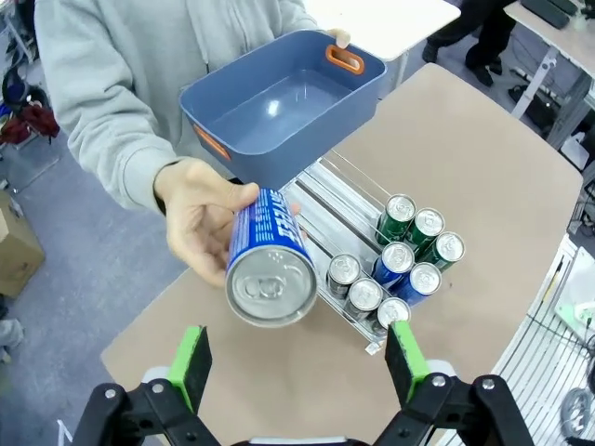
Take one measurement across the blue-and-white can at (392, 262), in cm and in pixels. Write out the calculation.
Real size ≈ 4.8 cm
Endpoints: (382, 253), (404, 274)
Size in pixels = √((404 - 382)² + (274 - 253)²) = 30 px
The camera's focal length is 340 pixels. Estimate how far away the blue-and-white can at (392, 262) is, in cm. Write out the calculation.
Depth = focal length × real size / size in pixels = 340 × 4.8 / 30 = 54.4 cm
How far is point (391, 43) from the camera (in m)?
0.94
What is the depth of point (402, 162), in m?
0.74
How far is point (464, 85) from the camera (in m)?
0.85
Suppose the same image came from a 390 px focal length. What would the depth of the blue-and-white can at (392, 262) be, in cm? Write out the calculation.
Depth = focal length × real size / size in pixels = 390 × 4.8 / 30 = 62.4 cm
